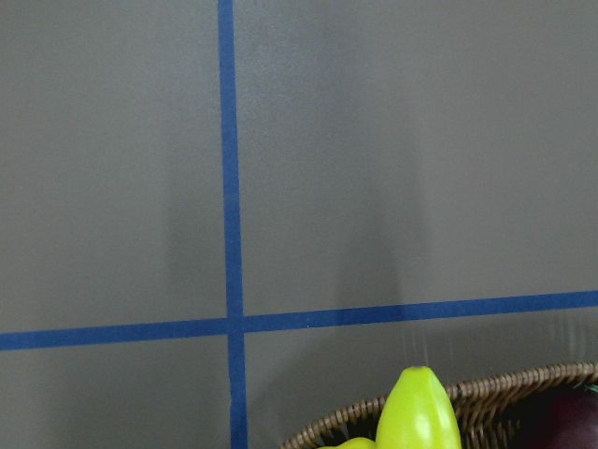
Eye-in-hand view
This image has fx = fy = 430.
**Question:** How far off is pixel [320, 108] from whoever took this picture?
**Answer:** approx. 28.4cm

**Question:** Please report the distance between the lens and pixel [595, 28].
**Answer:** approx. 30.3cm

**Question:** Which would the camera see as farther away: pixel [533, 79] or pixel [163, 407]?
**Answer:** pixel [533, 79]

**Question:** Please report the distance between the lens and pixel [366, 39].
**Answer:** approx. 29.2cm

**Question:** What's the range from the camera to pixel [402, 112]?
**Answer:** approx. 28.7cm

